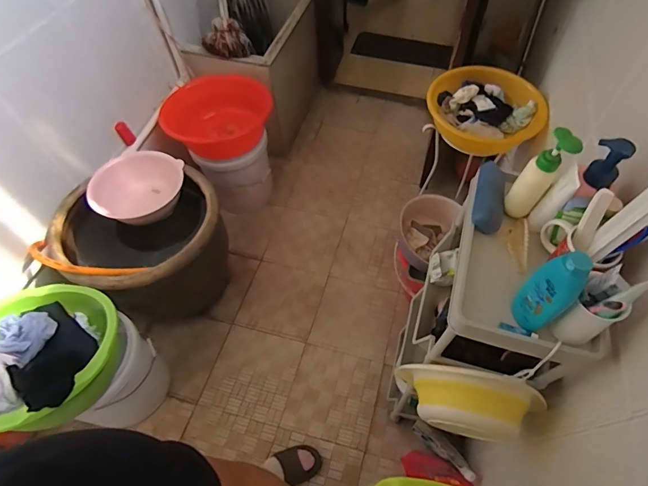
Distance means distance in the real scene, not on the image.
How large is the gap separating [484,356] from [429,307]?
0.706ft

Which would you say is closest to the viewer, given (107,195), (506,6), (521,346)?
(521,346)

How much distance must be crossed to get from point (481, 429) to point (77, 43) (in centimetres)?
156.8

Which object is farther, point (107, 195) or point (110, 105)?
point (110, 105)

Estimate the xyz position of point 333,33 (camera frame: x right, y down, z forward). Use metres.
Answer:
(0.071, -1.424, 2.637)

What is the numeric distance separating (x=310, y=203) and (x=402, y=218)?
0.820 metres

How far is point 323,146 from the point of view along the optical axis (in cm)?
257.7

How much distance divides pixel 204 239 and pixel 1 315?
1.706 feet

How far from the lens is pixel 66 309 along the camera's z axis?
45.23 inches

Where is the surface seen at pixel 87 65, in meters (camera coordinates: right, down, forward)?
(-0.786, -0.595, 1.365)

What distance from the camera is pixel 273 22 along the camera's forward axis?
2.060m

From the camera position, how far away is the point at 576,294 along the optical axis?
0.521 metres

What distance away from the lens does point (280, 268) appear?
6.192 feet

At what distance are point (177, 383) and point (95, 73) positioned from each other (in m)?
1.144

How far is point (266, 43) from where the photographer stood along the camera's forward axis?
210.1 cm

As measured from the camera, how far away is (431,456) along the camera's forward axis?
1343 mm

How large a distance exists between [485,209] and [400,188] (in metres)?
1.651

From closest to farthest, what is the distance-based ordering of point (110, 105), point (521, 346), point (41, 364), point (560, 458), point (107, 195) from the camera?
1. point (521, 346)
2. point (560, 458)
3. point (41, 364)
4. point (107, 195)
5. point (110, 105)

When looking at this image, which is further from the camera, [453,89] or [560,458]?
[453,89]

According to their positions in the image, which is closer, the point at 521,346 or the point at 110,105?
the point at 521,346

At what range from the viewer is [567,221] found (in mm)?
649

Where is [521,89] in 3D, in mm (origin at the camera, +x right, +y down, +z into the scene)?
(744, -577, 1402)

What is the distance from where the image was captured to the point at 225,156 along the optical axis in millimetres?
1773
